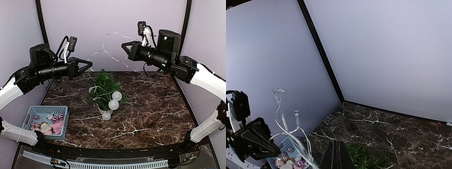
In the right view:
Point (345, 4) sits 52.0 cm from the camera.
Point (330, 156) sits 6.9 cm from the camera.
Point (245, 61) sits 51.3 cm from the camera.
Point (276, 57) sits 63.6 cm from the camera.
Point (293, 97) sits 73.1 cm from the camera.
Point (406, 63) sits 48.3 cm from the camera.
